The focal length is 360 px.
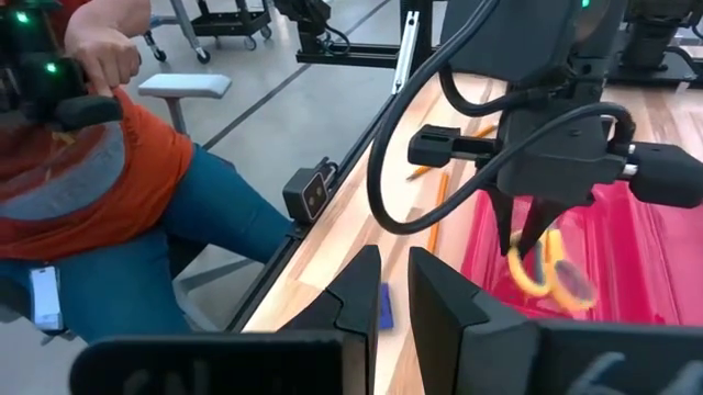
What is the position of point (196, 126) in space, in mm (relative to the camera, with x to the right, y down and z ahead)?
(-1137, -514, 2510)

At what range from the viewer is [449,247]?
374 mm

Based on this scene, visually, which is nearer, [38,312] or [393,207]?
[393,207]

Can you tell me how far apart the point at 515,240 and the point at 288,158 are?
1.876 metres

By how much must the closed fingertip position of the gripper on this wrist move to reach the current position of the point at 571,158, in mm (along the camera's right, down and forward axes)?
(107, -41, 84)

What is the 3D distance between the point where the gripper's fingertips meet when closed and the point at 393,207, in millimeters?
323

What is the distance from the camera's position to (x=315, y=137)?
221.5cm

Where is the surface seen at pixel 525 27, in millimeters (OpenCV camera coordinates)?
(77, -79, 162)

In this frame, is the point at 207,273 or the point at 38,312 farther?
the point at 207,273

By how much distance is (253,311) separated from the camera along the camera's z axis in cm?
34.2

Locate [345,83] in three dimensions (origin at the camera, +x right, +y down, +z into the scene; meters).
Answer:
(-0.090, -0.905, 2.791)

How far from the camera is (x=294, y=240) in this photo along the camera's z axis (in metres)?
0.407

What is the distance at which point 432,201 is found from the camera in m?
0.431

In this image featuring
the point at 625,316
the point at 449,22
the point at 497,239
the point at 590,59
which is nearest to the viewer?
the point at 449,22

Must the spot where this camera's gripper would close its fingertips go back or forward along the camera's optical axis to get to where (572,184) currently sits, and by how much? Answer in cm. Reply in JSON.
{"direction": "forward", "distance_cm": 9.5}

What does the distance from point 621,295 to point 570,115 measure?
20.2cm

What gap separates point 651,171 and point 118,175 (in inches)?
26.06

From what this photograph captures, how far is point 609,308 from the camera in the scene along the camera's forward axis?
297mm

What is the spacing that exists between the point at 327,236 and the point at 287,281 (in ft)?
0.230

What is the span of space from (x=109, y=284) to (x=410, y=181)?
1.683ft

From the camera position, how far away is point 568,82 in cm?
21.1

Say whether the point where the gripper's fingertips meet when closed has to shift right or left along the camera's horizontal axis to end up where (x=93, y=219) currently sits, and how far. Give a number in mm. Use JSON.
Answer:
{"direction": "left", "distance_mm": 428}

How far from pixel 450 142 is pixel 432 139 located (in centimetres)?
1.4

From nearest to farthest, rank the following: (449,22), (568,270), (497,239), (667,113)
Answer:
(449,22) < (568,270) < (497,239) < (667,113)

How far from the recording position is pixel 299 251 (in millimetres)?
394

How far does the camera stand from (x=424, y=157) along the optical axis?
27.1cm

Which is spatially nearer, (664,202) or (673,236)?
(664,202)
